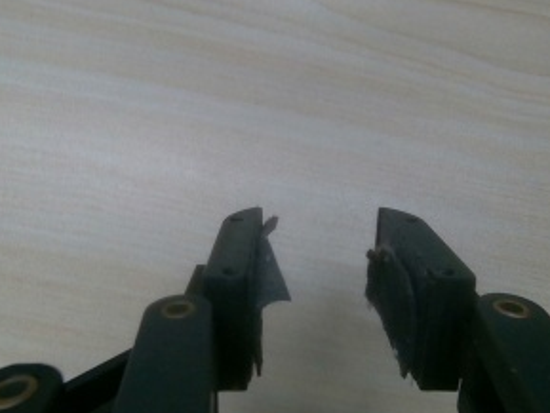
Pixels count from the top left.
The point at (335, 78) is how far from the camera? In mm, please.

approximately 154 mm

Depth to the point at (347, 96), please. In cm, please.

approximately 15.2 cm

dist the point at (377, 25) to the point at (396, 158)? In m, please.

approximately 0.054 m

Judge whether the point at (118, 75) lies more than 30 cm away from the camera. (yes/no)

no

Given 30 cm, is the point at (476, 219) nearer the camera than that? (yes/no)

yes

